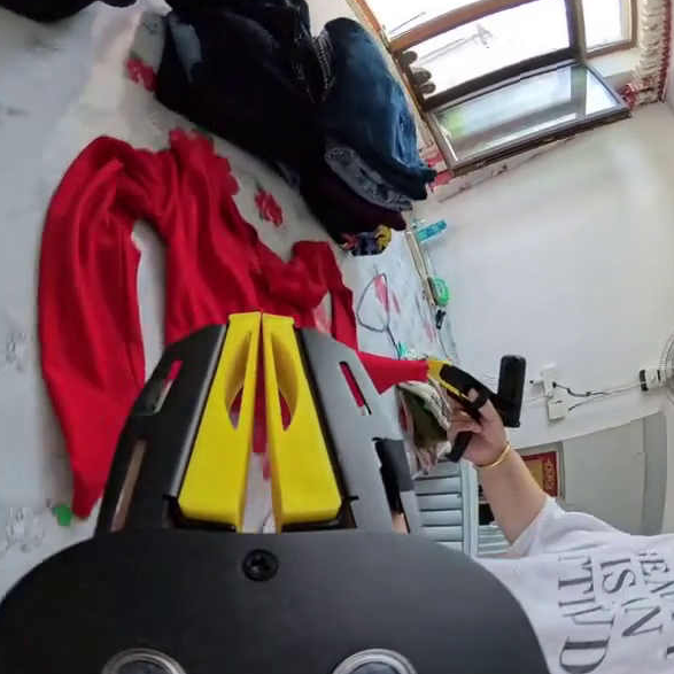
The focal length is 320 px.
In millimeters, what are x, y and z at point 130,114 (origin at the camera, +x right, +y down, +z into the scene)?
(-278, -318, 323)

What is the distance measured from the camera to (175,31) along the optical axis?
38.9cm

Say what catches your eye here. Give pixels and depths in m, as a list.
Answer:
- red shirt (91, 305): 0.244 m

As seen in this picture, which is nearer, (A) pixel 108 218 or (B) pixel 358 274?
(A) pixel 108 218

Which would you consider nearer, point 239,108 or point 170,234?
point 170,234

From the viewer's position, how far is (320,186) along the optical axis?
711 mm

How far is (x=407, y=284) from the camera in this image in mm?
1648

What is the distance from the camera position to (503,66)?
1853 millimetres

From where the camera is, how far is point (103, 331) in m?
0.257

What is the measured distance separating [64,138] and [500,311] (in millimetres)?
2562

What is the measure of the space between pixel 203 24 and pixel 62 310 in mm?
590

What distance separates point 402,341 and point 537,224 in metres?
1.776

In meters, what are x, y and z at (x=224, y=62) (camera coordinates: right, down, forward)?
(-0.159, -0.447, 0.385)

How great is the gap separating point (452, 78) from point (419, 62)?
13.26 inches

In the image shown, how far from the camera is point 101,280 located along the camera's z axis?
0.260m

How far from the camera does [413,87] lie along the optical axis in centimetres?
198.6

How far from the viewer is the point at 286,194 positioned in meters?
0.686
